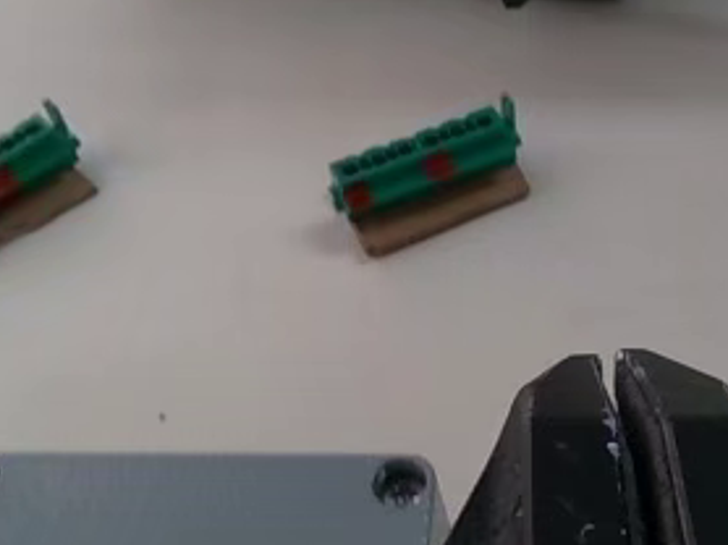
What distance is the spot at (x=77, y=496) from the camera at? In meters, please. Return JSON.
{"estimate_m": 0.149}

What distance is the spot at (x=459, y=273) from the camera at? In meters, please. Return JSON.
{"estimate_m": 0.241}

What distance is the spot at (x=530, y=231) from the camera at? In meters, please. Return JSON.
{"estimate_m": 0.245}

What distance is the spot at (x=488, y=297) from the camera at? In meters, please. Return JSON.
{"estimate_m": 0.234}

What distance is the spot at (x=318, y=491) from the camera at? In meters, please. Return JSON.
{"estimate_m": 0.143}

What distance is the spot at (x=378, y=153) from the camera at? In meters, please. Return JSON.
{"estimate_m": 0.246}

